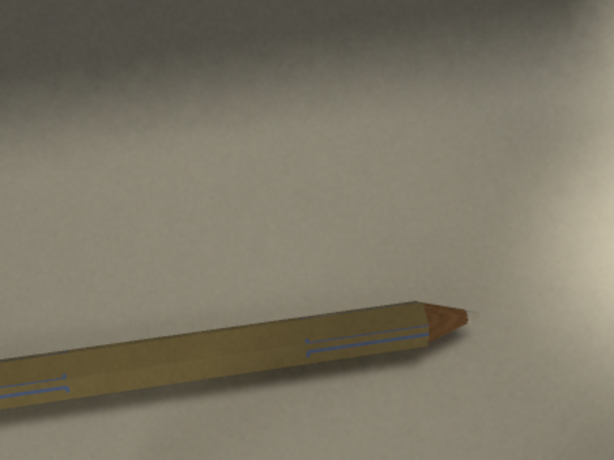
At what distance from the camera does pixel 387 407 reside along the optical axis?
0.510 ft

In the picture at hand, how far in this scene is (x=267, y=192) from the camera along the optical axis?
0.179 m

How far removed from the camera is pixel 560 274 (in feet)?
0.565

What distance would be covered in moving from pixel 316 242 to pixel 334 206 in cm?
1.0

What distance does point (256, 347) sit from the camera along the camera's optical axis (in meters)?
0.150

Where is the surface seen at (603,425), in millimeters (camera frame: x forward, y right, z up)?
(156, 58, -38)

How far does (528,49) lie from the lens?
8.02 inches

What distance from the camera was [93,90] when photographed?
0.190 metres

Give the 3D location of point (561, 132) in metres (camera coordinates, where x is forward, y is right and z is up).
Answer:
(0.191, 0.060, 0.023)

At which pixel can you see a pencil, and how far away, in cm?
[101,369], 14.7 cm

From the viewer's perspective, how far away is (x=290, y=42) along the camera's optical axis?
0.201 metres

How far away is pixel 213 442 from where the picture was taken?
15.0cm
